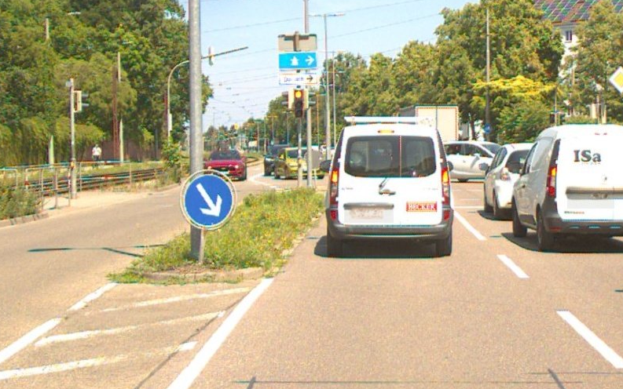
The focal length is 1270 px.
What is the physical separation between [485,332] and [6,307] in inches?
197

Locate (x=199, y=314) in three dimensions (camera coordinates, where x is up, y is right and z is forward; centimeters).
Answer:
(-105, -102, 1179)

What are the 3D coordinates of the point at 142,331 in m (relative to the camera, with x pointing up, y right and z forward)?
(-1.08, -1.40, 10.75)

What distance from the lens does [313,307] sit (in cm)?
1203

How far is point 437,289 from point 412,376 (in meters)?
5.10

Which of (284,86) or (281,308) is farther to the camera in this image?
(284,86)

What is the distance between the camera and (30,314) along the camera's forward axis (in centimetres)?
1202

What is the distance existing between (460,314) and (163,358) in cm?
326

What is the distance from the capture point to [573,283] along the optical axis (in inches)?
555

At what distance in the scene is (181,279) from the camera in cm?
1448

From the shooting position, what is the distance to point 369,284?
1408cm

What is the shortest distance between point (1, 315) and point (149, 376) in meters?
3.77

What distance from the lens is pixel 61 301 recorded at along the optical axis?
12.9m

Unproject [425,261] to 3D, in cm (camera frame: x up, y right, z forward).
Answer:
(-84, 149, 1660)

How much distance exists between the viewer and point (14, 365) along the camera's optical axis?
912 cm

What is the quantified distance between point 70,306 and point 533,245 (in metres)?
8.66

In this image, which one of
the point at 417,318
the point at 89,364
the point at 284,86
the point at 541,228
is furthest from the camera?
the point at 284,86

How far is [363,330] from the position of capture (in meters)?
10.4

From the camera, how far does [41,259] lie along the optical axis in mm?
18243

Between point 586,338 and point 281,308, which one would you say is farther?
point 281,308

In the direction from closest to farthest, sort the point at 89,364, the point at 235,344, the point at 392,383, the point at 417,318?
the point at 392,383 → the point at 89,364 → the point at 235,344 → the point at 417,318

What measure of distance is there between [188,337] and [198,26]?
19.5 feet

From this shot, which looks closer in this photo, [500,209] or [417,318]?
[417,318]
